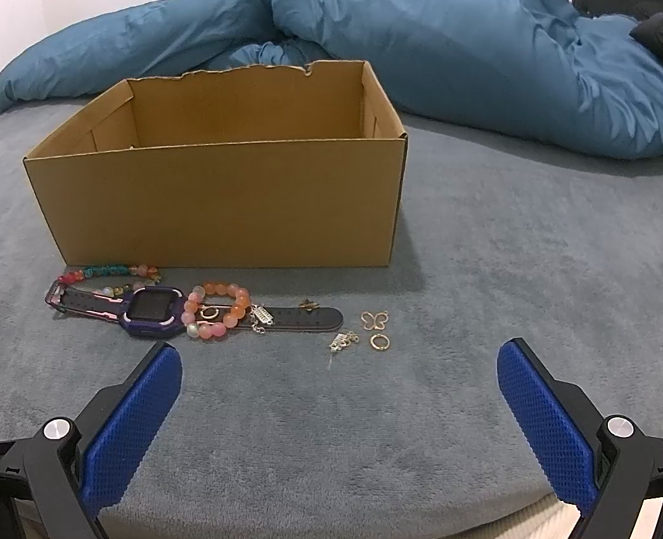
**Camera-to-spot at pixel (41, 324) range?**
244 mm

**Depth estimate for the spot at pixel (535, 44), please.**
363 mm

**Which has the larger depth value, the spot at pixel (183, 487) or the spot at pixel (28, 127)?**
The spot at pixel (28, 127)

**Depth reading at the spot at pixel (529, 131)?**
454 mm

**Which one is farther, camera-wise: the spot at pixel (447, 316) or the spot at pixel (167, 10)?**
The spot at pixel (167, 10)

